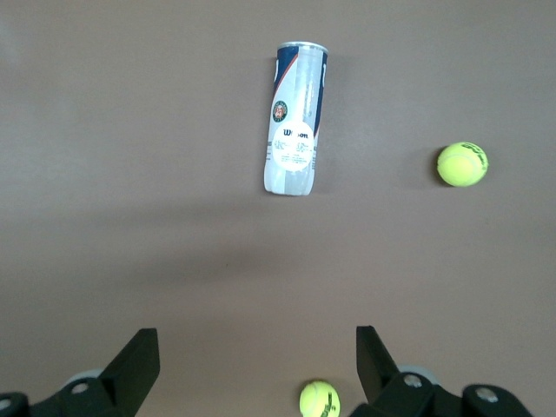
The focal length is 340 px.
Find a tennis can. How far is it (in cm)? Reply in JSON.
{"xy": [296, 117], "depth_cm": 47.1}
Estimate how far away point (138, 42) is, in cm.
52.3
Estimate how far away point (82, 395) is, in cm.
9.9
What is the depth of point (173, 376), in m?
0.596
